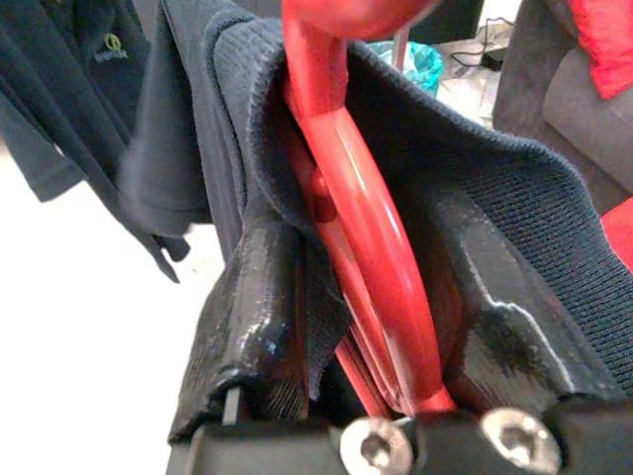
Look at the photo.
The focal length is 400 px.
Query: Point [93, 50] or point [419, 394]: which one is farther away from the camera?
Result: Between point [419, 394] and point [93, 50], the one that lies farther from the camera is point [93, 50].
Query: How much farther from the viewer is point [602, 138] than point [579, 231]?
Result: From the viewpoint, point [602, 138] is farther than point [579, 231] by approximately 78.2 cm.
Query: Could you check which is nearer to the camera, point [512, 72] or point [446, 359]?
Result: From the camera's viewpoint, the closer of point [512, 72] and point [446, 359] is point [446, 359].
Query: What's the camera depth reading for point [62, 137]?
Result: The estimated depth of point [62, 137] from the camera is 49.9 cm.
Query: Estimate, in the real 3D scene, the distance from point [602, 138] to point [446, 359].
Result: Measured in 3D, the distance from point [602, 138] to point [446, 359] is 103.5 cm.
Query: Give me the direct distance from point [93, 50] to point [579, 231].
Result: Going straight from point [93, 50] to point [579, 231] covers 61.2 cm.
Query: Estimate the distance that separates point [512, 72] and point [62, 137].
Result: The direct distance between point [512, 72] and point [62, 137] works out to 115.7 cm.
